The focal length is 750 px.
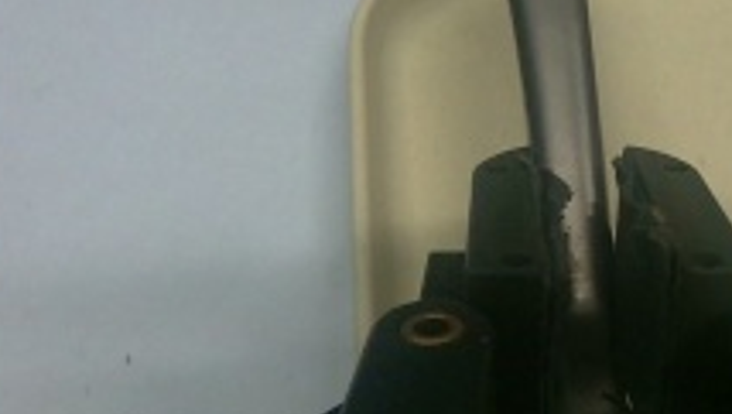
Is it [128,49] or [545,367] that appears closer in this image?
[545,367]

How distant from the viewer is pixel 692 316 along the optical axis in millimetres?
72

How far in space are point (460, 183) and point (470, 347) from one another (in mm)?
81

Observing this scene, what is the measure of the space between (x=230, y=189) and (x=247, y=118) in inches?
0.75

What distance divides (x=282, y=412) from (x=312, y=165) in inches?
2.07

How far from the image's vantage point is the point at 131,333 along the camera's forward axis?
15.1 cm

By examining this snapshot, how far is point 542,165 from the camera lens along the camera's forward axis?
110mm

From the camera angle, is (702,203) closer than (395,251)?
Yes

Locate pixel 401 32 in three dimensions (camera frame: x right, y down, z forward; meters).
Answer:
(0.009, -0.039, 0.168)

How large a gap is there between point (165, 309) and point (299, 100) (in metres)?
0.054

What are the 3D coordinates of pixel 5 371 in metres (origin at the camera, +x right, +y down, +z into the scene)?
(-0.065, 0.030, 0.152)

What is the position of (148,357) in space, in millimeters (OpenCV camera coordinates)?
(-39, 28, 147)

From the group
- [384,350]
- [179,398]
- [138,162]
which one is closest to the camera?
[384,350]

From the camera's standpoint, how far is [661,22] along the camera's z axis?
16.1 cm

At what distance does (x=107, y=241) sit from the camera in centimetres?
16.3

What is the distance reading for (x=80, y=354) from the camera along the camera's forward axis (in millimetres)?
151

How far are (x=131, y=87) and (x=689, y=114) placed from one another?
0.127 meters

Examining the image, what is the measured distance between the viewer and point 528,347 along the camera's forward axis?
78mm

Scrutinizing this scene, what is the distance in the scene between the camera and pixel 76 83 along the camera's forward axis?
189mm

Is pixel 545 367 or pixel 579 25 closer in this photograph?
pixel 545 367

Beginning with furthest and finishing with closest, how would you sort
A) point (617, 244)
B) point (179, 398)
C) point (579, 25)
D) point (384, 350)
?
point (179, 398)
point (579, 25)
point (617, 244)
point (384, 350)

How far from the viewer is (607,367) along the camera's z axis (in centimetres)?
8.9

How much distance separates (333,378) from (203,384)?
0.077 feet
